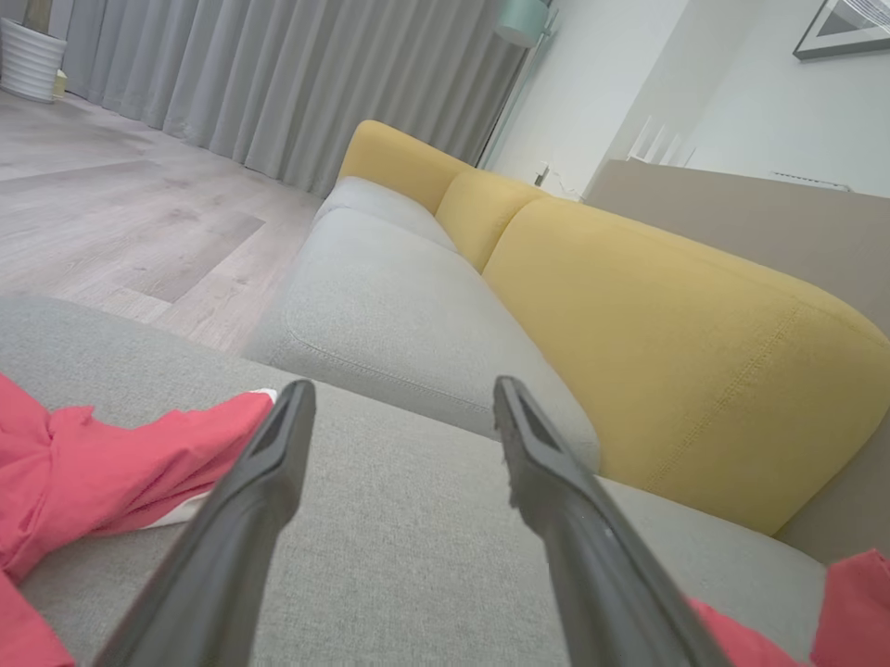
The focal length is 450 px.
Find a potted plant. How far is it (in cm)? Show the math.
Position in the image: (31, 49)
Edges: (1, 49), (63, 52)
Apparent size = sqrt((63 - 1)**2 + (52 - 49)**2) = 62 px
True size ~ 31.4 cm
Depth = focal length * true size / apparent size = 450 * 31.4 / 62 = 227.9 cm
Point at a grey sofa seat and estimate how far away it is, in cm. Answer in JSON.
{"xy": [411, 571], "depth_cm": 27.0}
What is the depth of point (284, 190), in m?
3.25
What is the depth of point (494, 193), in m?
1.84
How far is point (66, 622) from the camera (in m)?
0.18
